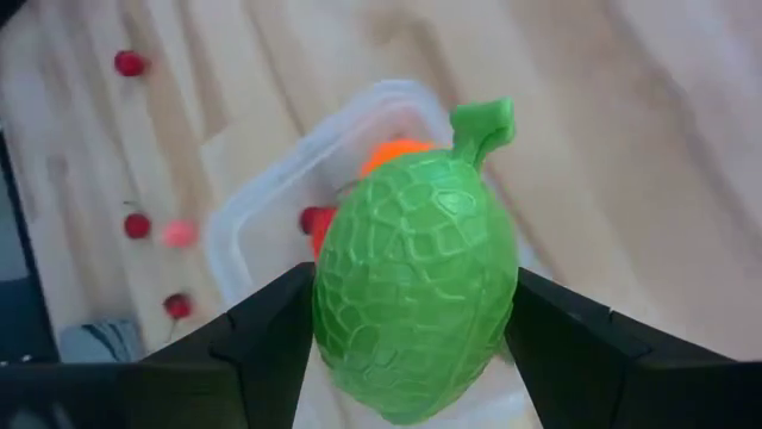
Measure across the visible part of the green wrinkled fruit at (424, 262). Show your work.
Physical size ≈ 4.6 cm
Opposite edges: (318, 265), (517, 260)
Apparent size = √((517 − 318)² + (265 − 260)²) = 199 px
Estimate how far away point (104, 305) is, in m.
0.391
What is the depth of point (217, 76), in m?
0.334
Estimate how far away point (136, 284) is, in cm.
37.2
